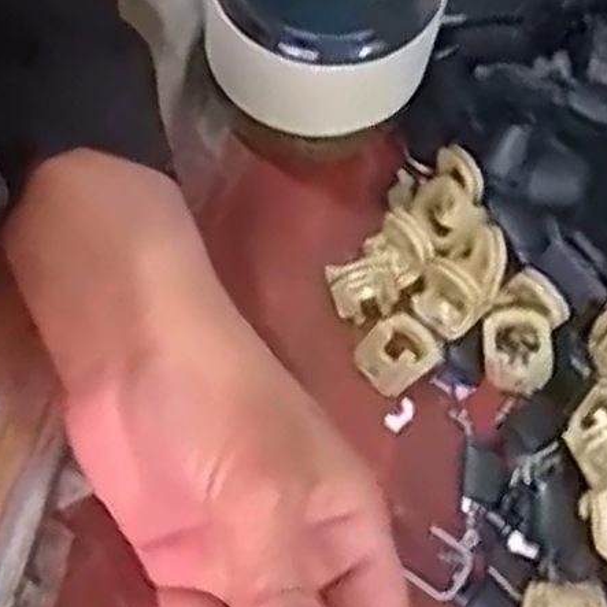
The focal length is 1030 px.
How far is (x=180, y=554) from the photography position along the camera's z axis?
0.915 ft

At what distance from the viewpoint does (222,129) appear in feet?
1.219

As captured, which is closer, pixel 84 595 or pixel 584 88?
pixel 84 595

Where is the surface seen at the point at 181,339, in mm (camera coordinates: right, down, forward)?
(-31, 9, 257)

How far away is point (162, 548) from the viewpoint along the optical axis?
280mm

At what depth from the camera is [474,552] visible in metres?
0.326

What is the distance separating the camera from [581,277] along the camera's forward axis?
33.6 centimetres

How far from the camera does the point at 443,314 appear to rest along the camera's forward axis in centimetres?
34.9

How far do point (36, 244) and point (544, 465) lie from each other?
17.3cm

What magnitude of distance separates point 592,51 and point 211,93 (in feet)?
0.444

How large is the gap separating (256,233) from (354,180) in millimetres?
40

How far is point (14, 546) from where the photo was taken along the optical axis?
0.306 meters

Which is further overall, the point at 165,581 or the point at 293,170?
the point at 293,170

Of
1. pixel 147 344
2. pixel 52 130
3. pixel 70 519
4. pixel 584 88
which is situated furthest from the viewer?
pixel 584 88

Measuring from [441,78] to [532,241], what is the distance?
7.3cm

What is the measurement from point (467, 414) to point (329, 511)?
9.2 centimetres

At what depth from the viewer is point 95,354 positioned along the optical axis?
0.269 m

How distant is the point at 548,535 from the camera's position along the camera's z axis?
32.5cm

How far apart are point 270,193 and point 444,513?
0.125m

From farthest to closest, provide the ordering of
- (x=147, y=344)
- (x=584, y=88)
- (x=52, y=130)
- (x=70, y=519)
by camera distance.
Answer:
(x=584, y=88)
(x=70, y=519)
(x=52, y=130)
(x=147, y=344)

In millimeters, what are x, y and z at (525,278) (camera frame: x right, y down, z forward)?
(72, -8, 341)

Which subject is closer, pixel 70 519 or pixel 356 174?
pixel 70 519

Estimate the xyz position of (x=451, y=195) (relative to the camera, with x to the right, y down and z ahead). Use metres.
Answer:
(0.051, -0.037, 0.355)
